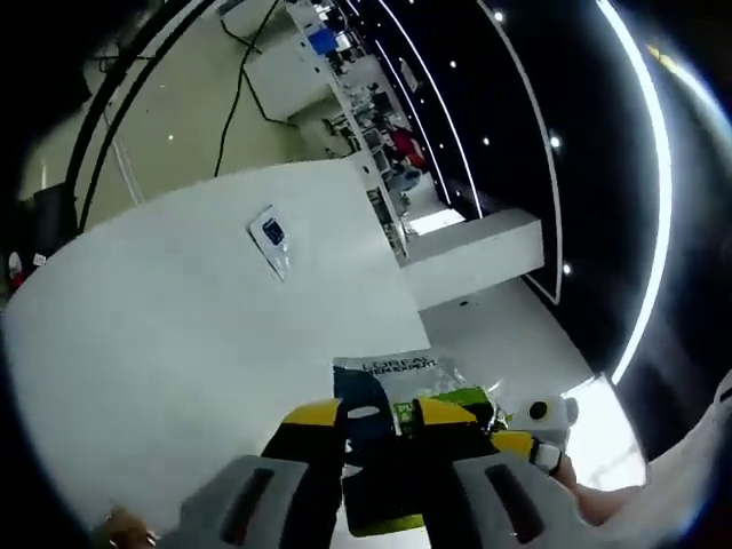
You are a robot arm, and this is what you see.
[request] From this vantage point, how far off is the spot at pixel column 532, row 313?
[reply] 2.91 meters
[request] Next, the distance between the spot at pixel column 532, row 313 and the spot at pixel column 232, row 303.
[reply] 3.63 meters
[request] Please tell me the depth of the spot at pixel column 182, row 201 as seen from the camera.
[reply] 0.10 meters
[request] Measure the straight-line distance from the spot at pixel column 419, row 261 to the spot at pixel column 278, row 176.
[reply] 2.66 meters
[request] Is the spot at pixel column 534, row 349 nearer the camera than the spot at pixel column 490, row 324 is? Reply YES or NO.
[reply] YES
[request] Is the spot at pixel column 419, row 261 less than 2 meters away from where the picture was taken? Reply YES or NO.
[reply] NO
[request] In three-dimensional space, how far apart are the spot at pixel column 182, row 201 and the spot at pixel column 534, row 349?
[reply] 3.31 meters
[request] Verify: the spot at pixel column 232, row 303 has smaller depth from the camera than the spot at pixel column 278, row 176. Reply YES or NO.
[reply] YES
